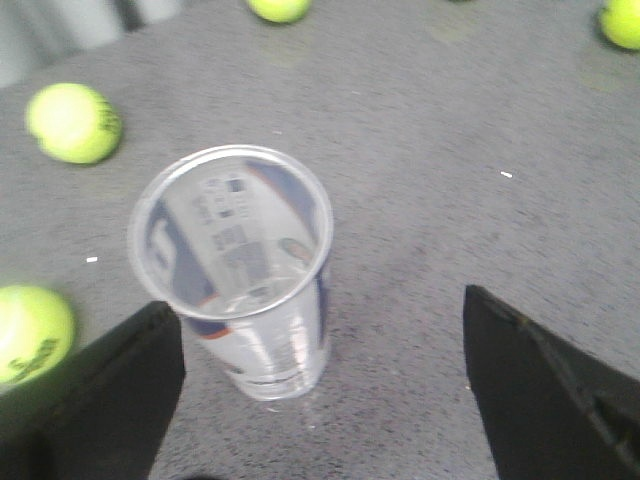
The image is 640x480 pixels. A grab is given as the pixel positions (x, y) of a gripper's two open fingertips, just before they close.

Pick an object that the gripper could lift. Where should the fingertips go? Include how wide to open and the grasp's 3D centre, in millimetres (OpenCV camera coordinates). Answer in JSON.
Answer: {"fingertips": [[139, 296], [338, 221]], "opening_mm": 90, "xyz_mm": [-34, 17, 212]}

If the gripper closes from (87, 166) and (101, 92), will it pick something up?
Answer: Yes

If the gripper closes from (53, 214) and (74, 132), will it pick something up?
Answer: No

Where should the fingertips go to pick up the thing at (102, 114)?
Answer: [[32, 153], [124, 104]]

